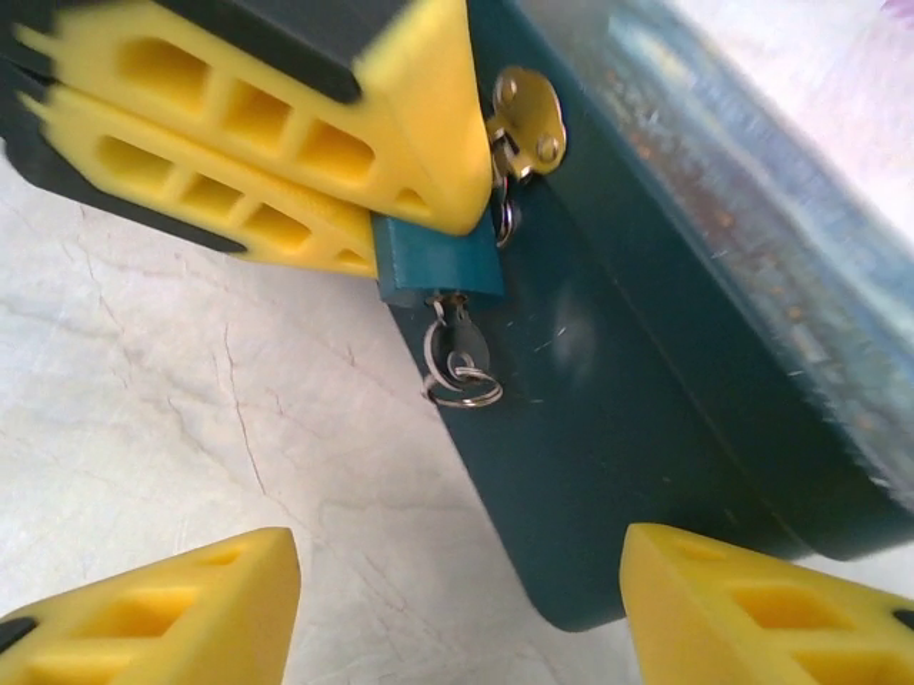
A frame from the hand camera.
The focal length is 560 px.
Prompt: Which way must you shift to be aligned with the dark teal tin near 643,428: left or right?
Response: right

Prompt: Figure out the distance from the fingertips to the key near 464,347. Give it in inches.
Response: 1.4

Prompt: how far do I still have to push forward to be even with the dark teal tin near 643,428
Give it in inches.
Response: 0.7

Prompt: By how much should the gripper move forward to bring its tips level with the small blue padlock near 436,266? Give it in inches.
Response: 1.0

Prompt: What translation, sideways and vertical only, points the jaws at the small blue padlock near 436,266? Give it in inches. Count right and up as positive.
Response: -0.2, 1.6

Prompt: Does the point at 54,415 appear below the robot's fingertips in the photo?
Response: no

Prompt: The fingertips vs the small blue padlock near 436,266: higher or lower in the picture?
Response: lower

